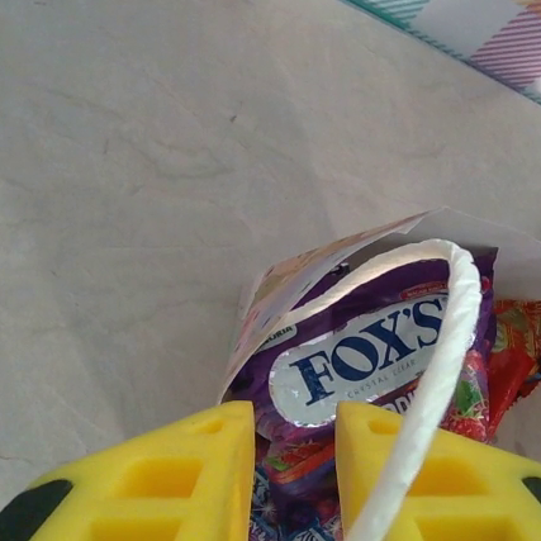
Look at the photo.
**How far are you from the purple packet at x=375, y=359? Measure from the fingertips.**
approx. 130 mm

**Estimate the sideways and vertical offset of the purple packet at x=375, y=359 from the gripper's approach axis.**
right: 36 mm and down: 70 mm

